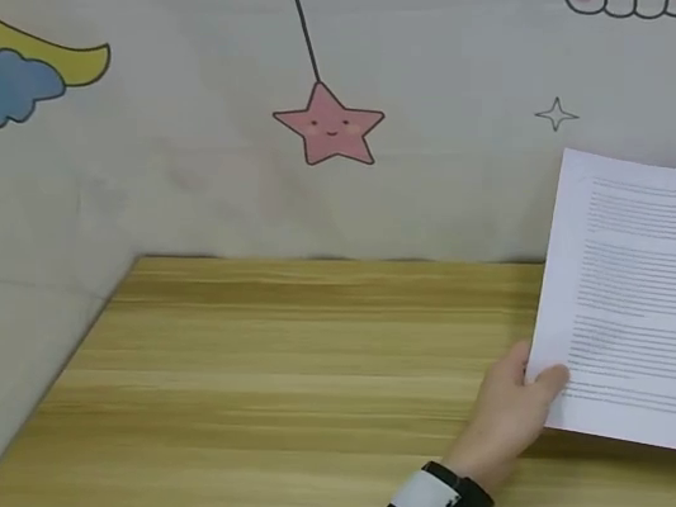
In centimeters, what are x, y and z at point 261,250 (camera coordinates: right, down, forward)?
(-8.8, -0.4, 78.4)

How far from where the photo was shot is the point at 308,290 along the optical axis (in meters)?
0.72

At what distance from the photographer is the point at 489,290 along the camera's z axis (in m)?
0.68

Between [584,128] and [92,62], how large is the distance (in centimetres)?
47.0

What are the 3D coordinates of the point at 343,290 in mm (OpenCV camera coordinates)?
(8, 46, 710)

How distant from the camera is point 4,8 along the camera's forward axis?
0.62 meters

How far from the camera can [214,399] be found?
0.62 meters

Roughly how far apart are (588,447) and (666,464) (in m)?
0.07

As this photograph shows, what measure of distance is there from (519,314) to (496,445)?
0.786 feet

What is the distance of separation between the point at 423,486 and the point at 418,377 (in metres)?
0.19

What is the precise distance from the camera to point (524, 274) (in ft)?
2.29

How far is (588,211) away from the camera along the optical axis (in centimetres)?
54.7

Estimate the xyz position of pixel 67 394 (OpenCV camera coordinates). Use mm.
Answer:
(-253, 152, 663)

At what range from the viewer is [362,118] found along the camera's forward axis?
60.2cm

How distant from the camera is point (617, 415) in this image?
46.2 centimetres

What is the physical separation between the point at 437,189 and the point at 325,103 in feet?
0.50

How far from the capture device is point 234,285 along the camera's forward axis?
74.8cm
